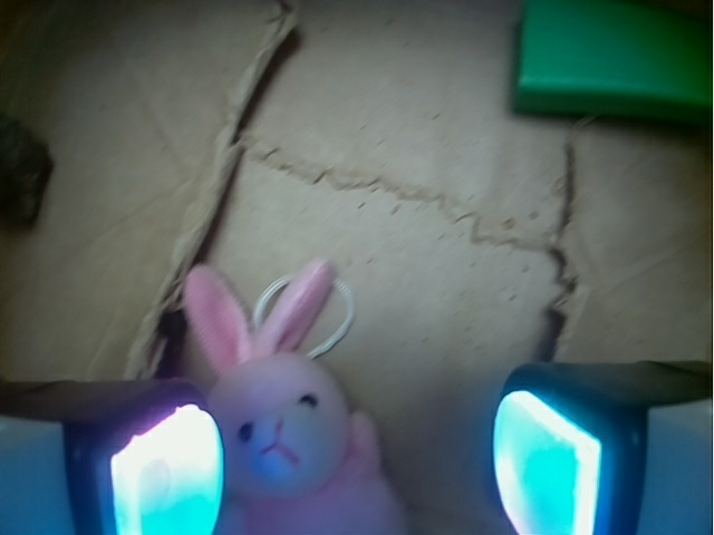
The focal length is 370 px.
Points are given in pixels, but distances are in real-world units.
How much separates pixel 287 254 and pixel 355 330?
0.102 ft

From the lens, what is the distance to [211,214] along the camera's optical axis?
112 millimetres

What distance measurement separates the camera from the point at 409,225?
4.40 inches

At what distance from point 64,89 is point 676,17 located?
19.1 cm

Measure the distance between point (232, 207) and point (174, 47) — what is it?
0.057m

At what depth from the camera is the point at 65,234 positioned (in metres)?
0.115

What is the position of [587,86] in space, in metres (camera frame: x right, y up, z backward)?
(0.066, 0.050, -0.092)

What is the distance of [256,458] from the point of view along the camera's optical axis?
3.17 inches

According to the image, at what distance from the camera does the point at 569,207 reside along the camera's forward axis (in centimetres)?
10.6

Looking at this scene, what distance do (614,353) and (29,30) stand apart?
225mm

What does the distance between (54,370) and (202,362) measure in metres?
0.050

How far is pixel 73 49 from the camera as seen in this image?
0.118 meters

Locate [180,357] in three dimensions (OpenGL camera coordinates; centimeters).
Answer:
(-4.9, -2.6, -11.2)

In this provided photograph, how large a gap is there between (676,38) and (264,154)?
121 mm

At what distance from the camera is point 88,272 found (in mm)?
114

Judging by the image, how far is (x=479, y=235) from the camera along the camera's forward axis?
10.9 centimetres

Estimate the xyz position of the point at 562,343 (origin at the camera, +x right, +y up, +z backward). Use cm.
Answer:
(6.5, -2.1, -10.4)

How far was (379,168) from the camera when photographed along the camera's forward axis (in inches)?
4.43
